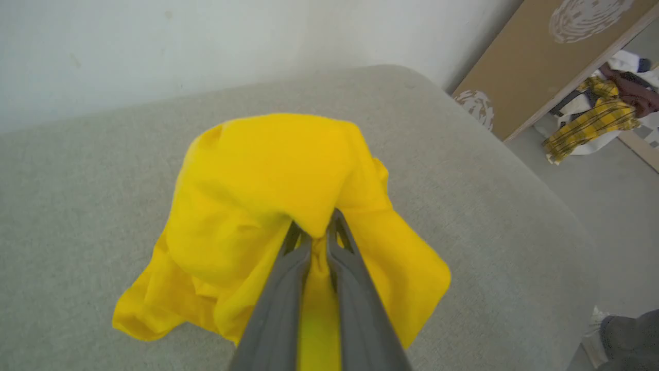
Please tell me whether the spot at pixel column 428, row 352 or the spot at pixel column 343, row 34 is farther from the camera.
spot at pixel column 343, row 34
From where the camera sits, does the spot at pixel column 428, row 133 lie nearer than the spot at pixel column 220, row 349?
no
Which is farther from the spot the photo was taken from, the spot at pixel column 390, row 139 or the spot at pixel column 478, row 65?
spot at pixel column 478, row 65
